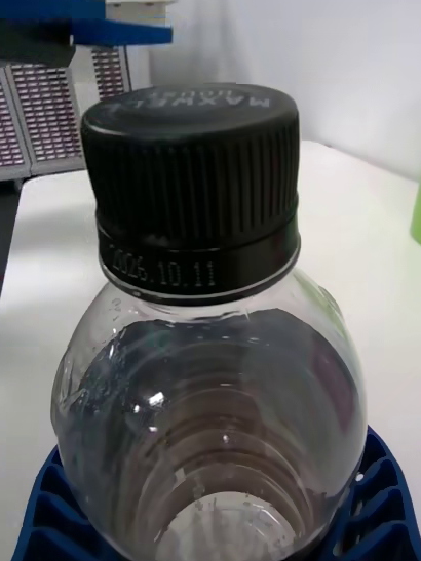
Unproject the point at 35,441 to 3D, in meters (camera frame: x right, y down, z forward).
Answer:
(-0.113, 0.104, 0.258)

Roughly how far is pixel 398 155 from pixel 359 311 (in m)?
0.434

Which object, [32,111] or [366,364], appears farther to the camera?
[32,111]

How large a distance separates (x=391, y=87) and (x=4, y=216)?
268.0 cm

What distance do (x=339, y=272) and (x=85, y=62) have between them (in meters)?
1.064

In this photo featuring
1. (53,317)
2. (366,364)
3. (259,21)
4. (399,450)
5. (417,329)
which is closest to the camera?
(399,450)

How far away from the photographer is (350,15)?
70.2cm

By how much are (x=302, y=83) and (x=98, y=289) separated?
2.403ft

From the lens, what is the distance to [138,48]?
2.383 metres

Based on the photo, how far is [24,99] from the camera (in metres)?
2.796

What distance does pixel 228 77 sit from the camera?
1.273 metres

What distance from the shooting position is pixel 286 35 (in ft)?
2.972

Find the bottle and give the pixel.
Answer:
[215, 363]

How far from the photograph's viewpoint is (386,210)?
1.797ft

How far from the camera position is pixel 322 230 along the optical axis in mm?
504

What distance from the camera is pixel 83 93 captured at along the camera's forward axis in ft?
3.862

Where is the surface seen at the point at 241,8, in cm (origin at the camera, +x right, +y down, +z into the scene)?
(8.4, -73.2, 107.9)

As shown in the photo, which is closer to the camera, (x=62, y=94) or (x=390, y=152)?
(x=390, y=152)
